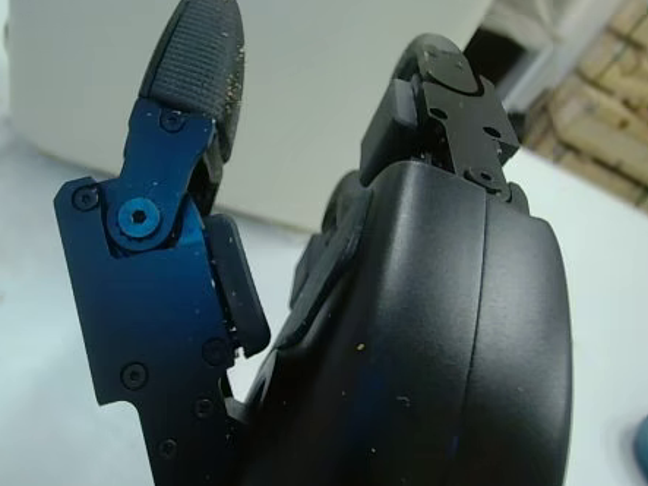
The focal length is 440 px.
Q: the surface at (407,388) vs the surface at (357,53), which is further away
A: surface at (357,53)
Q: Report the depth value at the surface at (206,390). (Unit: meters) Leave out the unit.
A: 0.067
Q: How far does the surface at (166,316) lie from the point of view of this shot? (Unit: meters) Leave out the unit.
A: 0.067
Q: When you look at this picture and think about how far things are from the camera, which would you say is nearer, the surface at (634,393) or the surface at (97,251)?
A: surface at (97,251)
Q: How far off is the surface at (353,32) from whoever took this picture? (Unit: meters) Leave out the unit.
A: 0.196
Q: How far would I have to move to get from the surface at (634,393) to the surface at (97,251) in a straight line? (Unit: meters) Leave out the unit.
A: 0.330
